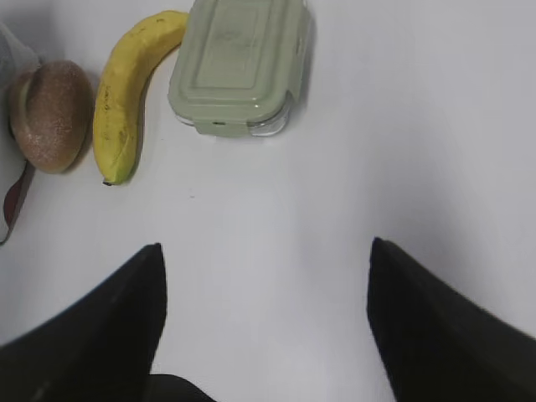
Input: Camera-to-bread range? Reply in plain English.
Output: The bread has a depth from the camera of 36.5 centimeters.
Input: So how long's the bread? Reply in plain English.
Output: Tip to tip, the bread measures about 10.1 centimeters.
